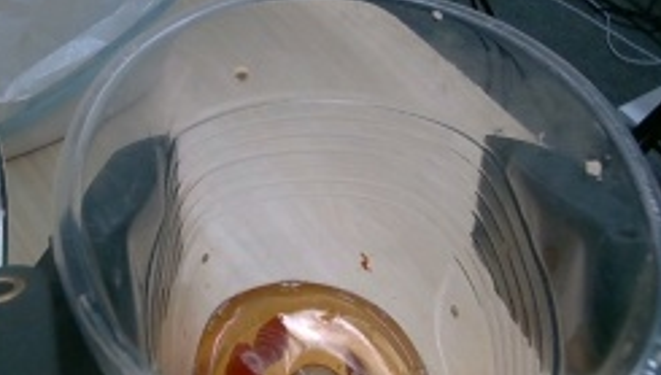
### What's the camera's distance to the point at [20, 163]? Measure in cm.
29.1 centimetres

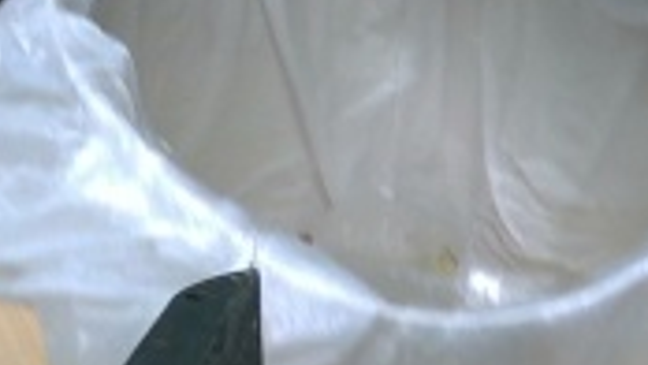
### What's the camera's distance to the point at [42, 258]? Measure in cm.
18.0 centimetres

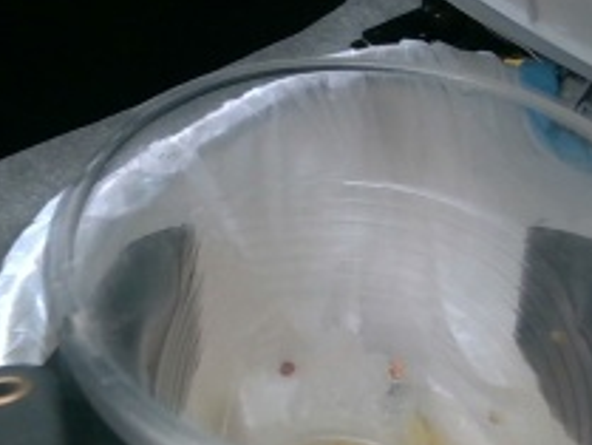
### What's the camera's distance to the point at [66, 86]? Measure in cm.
124.8 centimetres

